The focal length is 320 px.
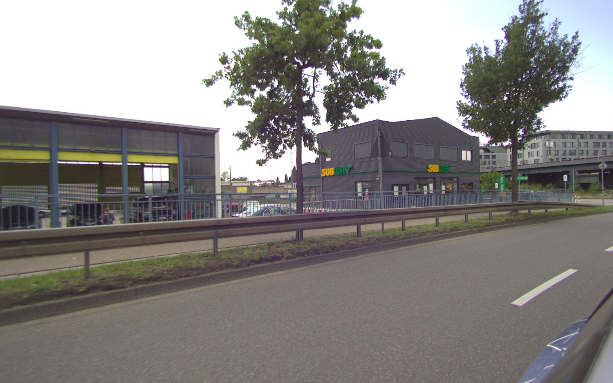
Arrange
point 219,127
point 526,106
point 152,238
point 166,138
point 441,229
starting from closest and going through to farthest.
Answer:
point 152,238, point 441,229, point 526,106, point 166,138, point 219,127

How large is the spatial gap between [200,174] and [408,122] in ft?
58.5

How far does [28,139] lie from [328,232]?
1563cm

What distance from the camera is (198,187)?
2327 centimetres

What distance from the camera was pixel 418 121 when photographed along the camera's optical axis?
28.5m

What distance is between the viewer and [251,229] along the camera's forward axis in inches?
233

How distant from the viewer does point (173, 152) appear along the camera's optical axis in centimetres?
1965

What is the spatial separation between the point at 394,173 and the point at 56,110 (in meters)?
22.4

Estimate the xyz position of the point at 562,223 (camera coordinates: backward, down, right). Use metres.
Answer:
(-12.86, 1.41, 10.55)

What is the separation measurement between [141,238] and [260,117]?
4.29 metres

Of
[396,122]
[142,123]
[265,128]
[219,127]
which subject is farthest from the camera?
[396,122]

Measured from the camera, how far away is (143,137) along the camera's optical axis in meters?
18.8

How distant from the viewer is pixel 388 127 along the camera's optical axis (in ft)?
84.5

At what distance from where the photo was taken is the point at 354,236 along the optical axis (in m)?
8.21

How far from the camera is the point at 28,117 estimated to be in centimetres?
1539

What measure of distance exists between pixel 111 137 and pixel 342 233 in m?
15.0

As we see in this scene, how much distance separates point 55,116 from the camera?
628 inches

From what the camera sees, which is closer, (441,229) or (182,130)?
(441,229)

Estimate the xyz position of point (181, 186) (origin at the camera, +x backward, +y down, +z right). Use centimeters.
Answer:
(-1979, -6, -753)

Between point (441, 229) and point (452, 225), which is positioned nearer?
point (441, 229)

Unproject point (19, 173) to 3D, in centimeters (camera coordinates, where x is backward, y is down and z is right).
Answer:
(-2291, -102, -2041)

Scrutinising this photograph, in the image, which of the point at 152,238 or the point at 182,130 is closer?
the point at 152,238

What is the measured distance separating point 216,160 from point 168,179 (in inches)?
416
